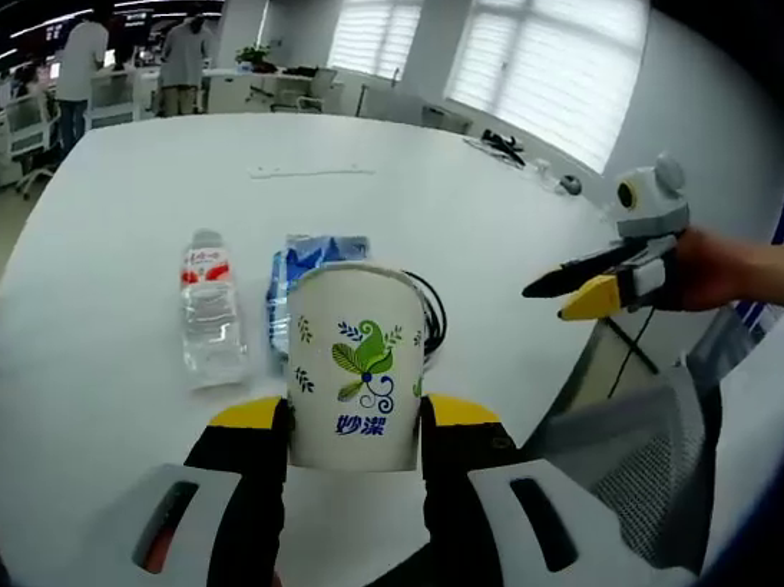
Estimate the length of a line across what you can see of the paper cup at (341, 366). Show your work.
True size ≈ 5.3 cm
Edge pixels: (288, 366), (422, 366)
Size in the image = 422 - 288 = 134 px
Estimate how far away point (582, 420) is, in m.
0.213
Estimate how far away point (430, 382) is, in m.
0.267
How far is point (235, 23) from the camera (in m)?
4.107
